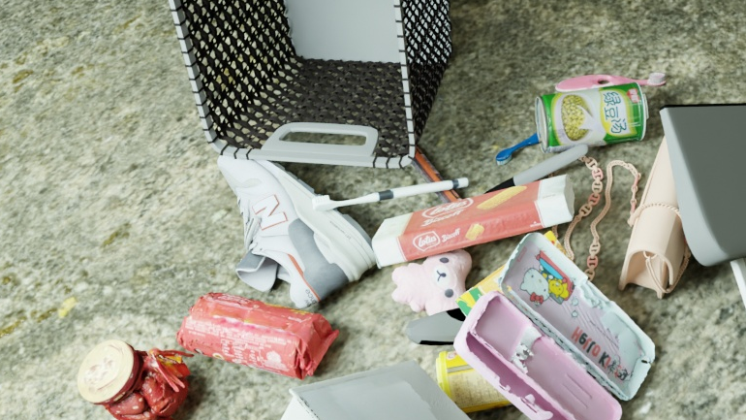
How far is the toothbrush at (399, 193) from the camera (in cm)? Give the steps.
Opposite edges: (311, 204), (468, 184)
Real span across the line of sight ~ 18.1 cm
Span in the image = sqrt((468 - 311)**2 + (204 - 184)**2) = 158 px
Focal length ~ 890 px
Depth = focal length * real span / span in the image = 890 * 18.1 / 158 = 102.0 cm
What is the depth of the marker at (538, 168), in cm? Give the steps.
Opposite edges: (490, 192), (583, 144)
Real span across the line of sight ~ 12.2 cm
Span in the image = sqrt((583 - 490)**2 + (192 - 144)**2) = 105 px
Depth = focal length * real span / span in the image = 890 * 12.2 / 105 = 103.4 cm
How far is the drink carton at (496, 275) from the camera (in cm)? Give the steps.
Opposite edges: (457, 303), (559, 240)
Real span across the line of sight ~ 12.3 cm
Span in the image = sqrt((559 - 457)**2 + (303 - 240)**2) = 120 px
Depth = focal length * real span / span in the image = 890 * 12.3 / 120 = 91.2 cm
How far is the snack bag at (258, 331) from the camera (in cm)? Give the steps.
Opposite edges: (186, 316), (326, 352)
Real span across the line of sight ~ 15.9 cm
Span in the image = sqrt((326 - 186)**2 + (352 - 316)**2) = 145 px
Depth = focal length * real span / span in the image = 890 * 15.9 / 145 = 97.6 cm
